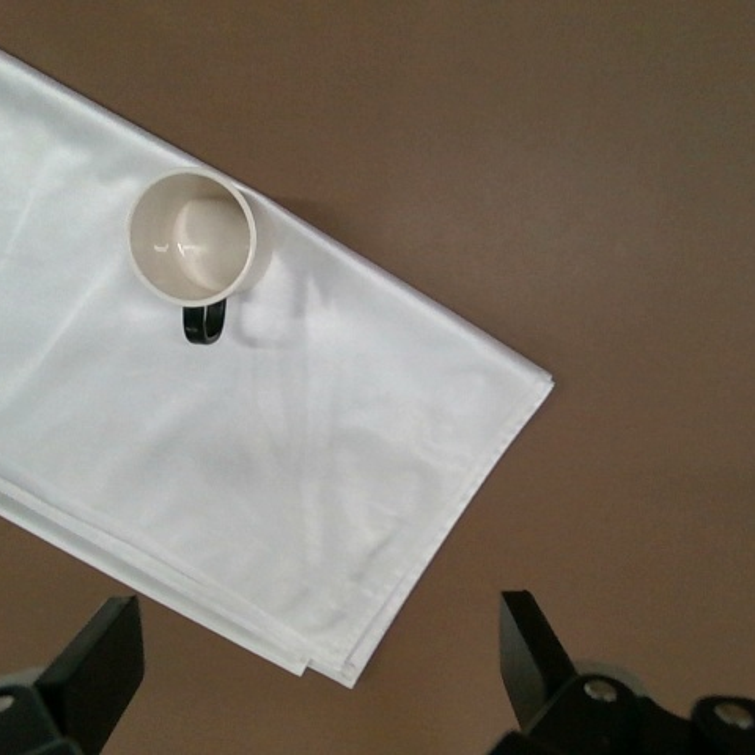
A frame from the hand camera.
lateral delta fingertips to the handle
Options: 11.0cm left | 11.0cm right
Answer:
11.0cm left
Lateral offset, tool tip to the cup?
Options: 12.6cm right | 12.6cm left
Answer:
12.6cm left
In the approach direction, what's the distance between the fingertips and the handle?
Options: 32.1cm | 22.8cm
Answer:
32.1cm
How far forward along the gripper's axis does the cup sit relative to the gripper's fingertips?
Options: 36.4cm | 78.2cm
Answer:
36.4cm
